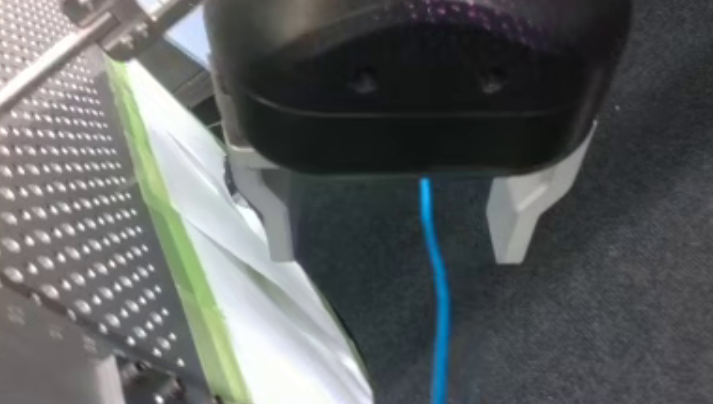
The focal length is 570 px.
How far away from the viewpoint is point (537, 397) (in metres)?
0.593

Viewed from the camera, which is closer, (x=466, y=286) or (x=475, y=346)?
(x=475, y=346)

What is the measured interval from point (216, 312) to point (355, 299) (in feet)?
1.554

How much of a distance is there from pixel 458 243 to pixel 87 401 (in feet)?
2.044

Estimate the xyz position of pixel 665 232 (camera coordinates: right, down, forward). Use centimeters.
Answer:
(33.2, 3.2, 61.7)

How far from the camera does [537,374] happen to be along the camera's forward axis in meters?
0.605

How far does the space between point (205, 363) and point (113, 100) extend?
0.331m

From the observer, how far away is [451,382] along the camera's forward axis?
650mm

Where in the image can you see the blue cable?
(443, 295)

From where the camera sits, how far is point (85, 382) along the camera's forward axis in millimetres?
246

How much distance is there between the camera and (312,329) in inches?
27.39

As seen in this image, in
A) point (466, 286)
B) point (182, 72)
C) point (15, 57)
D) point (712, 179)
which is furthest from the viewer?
point (182, 72)

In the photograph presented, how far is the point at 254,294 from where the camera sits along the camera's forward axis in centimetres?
56.1

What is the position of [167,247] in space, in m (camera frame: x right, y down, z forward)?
(-0.145, 0.035, 0.436)

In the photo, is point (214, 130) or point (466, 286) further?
point (214, 130)

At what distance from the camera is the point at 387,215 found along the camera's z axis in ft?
2.946

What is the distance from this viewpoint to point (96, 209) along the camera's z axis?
372mm

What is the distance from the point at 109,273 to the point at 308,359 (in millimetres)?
292
